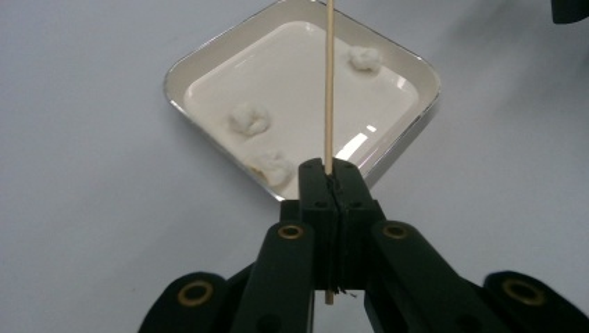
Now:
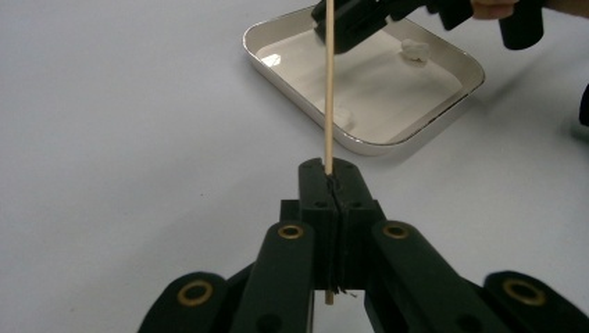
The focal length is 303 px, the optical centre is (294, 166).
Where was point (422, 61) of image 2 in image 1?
[373, 71]
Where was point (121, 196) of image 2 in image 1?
[40, 309]
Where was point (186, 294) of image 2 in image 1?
on the gripper
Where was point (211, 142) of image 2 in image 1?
[138, 220]
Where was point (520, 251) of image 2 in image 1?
hidden
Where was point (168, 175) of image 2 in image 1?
[92, 272]
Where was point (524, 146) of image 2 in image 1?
[487, 164]
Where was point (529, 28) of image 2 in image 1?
moved
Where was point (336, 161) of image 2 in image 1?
on the gripper
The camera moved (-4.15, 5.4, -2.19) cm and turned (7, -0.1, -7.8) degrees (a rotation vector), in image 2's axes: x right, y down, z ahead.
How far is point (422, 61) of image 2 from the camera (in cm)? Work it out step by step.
Same point in image 1: (373, 71)
Lens distortion: small
With the camera's turn undone = (373, 71) rotated by (-7, 0.1, 7.8) degrees = (381, 121)
Disparity in y = 121 - 61 = 60 px
Pixels from centre = 121 - 166 = -45 px
Depth = (focal length * move down - pixels from centre * move ahead) / disparity = (303 * 5.4 - (-45) * (-2.19)) / 60 = (1636.2 - 98.55) / 60 = 1537.65 / 60 = 25.6 cm
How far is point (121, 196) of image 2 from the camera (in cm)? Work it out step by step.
Same point in image 1: (40, 309)
Lens distortion: small
With the camera's turn undone = (40, 309) rotated by (-7, 0.1, 7.8) degrees = (5, 318)
Disparity in y = 318 - 196 = 122 px
Pixels from centre = 318 - 166 = 152 px
Depth = (focal length * move down - pixels from centre * move ahead) / disparity = (303 * 5.4 - 152 * (-2.19)) / 122 = (1636.2 - (-332.88)) / 122 = 1969.08 / 122 = 16.1 cm
